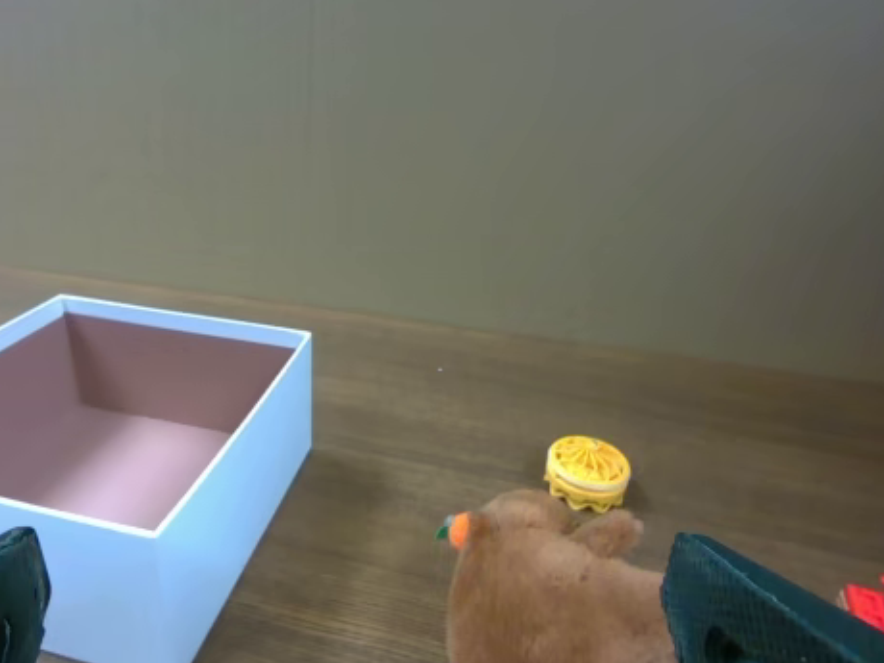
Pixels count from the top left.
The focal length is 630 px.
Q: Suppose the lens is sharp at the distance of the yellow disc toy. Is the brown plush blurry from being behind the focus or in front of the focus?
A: in front of the focus
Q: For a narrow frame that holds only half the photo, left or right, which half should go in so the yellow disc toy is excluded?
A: left
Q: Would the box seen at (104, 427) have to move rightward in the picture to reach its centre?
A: yes
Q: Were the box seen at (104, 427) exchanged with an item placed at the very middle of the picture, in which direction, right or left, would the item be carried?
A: left
